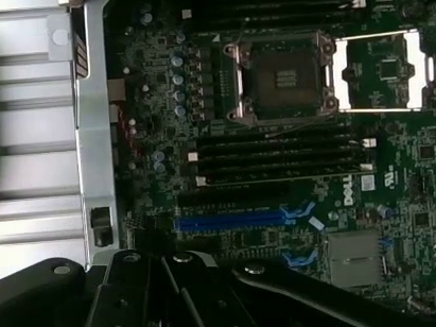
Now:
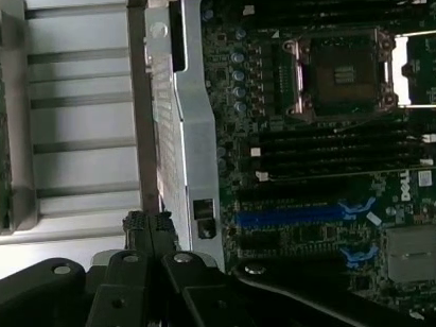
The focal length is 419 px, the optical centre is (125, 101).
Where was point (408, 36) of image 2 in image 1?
[348, 40]
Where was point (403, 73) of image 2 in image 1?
[344, 77]
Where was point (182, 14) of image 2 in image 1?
[85, 20]
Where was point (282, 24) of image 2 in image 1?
[223, 28]
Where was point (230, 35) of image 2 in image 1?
[171, 39]
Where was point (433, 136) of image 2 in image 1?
[373, 140]
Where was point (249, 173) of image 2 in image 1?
[190, 178]
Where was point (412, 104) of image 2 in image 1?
[352, 108]
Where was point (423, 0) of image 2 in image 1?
[363, 4]
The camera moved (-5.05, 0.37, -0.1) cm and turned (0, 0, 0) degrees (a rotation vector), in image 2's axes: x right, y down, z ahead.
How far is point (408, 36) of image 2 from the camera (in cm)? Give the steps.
Same point in image 1: (348, 40)
Lens distortion: too large to triangulate
Estimated depth ≈ 35.5 cm
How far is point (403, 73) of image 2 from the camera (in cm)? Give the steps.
Same point in image 1: (344, 77)
Lens distortion: too large to triangulate
Estimated depth ≈ 34.3 cm
